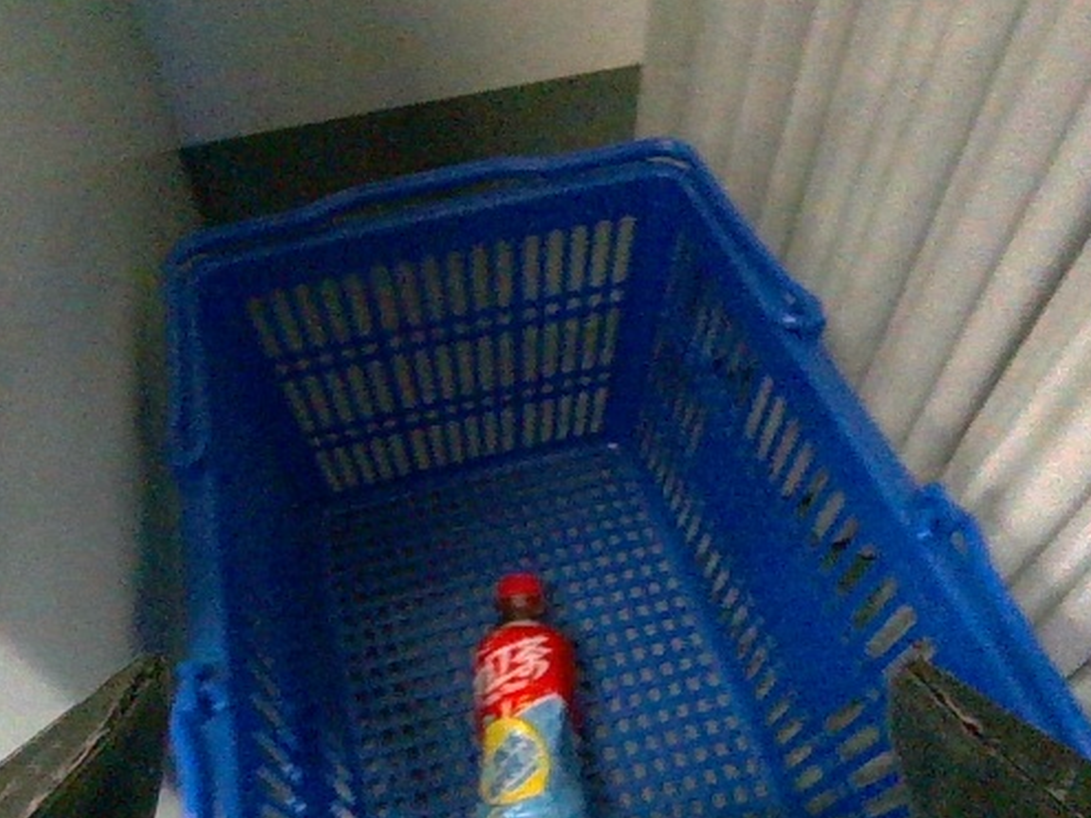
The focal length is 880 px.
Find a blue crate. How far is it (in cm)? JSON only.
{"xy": [457, 378], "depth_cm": 61.8}
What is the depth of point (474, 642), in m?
0.617
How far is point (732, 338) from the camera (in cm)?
49.1
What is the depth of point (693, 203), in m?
0.499
